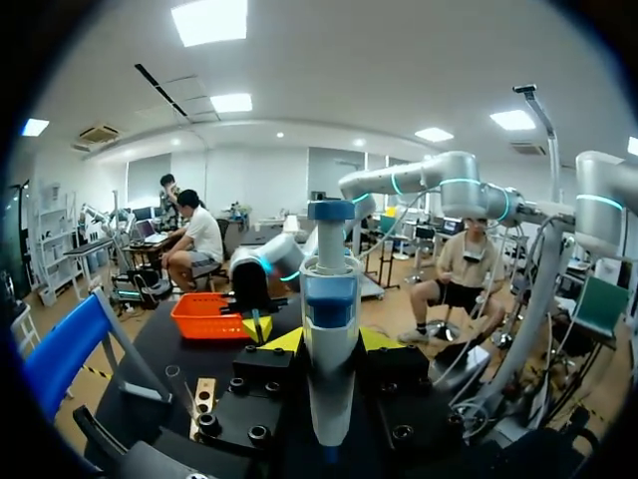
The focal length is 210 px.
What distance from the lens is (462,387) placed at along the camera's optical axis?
74.9cm

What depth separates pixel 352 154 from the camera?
5.544m

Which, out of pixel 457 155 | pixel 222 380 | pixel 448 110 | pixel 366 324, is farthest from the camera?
pixel 448 110

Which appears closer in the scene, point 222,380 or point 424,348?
point 222,380

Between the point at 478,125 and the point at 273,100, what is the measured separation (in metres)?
3.320

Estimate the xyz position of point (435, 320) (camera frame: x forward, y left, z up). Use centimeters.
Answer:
(197.6, -112.6, -75.6)

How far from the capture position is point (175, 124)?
252.7cm

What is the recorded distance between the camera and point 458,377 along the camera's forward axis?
815 mm

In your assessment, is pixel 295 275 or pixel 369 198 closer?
pixel 295 275

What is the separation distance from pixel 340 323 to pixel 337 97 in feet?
10.628

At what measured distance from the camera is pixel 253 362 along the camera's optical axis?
2.68 inches

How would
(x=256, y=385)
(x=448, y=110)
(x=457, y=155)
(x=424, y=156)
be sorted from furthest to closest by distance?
(x=424, y=156) → (x=448, y=110) → (x=457, y=155) → (x=256, y=385)

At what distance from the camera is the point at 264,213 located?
16.650ft

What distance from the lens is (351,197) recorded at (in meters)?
0.788

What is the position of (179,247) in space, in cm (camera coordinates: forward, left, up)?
(180.1, 155.1, 2.1)

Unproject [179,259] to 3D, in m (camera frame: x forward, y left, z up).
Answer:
(1.736, 1.496, -0.099)

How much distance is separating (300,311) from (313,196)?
16.345 ft

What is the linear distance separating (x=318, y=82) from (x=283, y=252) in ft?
8.406

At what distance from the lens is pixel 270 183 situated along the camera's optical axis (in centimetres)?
495.6

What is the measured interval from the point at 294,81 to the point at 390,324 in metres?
2.984

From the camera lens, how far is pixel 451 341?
1.589 m

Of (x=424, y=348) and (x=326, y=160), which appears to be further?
(x=326, y=160)

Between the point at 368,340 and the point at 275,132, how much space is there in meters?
4.528
